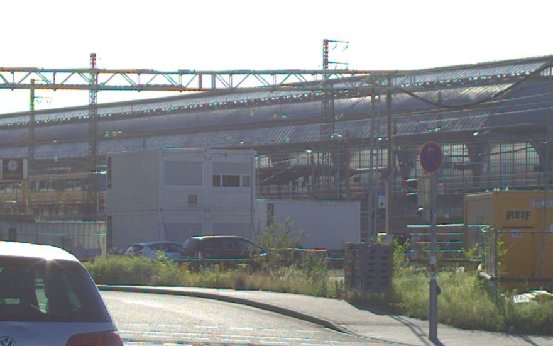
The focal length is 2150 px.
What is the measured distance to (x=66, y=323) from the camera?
11827mm

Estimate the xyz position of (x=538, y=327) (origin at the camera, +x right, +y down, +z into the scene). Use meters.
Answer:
(5.16, 3.02, 42.33)

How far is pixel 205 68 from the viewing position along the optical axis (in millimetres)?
51414

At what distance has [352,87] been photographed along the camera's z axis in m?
52.1

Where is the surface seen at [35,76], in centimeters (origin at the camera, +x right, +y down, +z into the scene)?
(-567, -225, 5091)

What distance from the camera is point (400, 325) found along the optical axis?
42923 millimetres

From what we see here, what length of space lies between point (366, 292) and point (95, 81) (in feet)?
28.1

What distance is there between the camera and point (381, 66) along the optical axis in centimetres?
5199

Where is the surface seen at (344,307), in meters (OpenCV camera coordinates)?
(1.49, 2.94, 47.40)

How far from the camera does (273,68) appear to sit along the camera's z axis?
51699 millimetres

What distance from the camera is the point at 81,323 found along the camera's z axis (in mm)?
11828

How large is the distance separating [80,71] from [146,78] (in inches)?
62.3

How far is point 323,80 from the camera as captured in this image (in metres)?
52.1

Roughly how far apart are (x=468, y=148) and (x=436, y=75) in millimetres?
11285

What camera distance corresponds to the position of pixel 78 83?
50.9 metres
